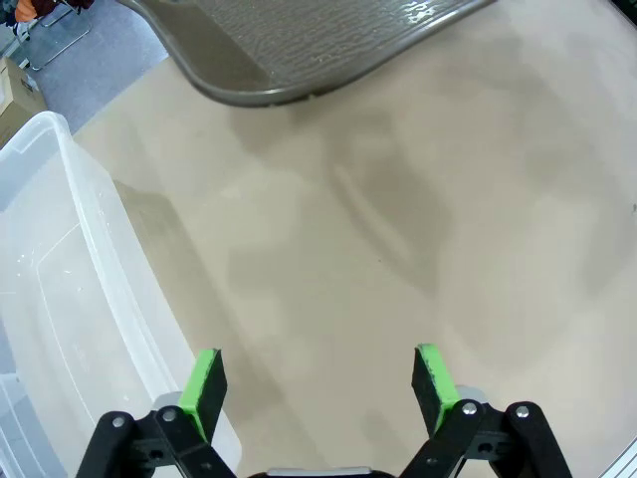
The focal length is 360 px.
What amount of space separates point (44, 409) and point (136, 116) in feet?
1.07

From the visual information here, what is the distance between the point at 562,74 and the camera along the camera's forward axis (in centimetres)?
27.0

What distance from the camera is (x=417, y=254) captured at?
258 mm

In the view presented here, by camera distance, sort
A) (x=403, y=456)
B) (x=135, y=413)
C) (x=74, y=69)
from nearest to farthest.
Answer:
1. (x=403, y=456)
2. (x=135, y=413)
3. (x=74, y=69)

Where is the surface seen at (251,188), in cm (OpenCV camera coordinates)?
(-5.5, -4.2, 28.2)

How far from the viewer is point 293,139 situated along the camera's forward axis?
0.28m

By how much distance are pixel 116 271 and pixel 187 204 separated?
10.5 centimetres

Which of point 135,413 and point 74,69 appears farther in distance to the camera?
point 74,69

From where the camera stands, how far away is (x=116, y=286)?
184 millimetres

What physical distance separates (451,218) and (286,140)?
0.14 meters

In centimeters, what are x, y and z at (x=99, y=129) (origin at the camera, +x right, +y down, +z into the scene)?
(-23.5, -11.9, 31.8)

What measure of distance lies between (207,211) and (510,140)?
0.26 m

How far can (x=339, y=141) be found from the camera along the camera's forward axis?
0.28m

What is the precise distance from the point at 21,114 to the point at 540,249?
1902 mm

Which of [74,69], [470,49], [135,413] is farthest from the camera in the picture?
[74,69]

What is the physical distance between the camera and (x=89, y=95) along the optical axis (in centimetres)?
144.3

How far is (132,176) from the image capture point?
0.980 feet

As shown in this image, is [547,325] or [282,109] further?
[282,109]

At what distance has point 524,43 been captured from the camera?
0.919ft

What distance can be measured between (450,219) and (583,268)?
127mm

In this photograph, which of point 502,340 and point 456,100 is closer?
point 502,340

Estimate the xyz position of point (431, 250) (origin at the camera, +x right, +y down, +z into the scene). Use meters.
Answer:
(0.082, 0.006, 0.257)

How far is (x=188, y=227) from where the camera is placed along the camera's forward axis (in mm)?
282
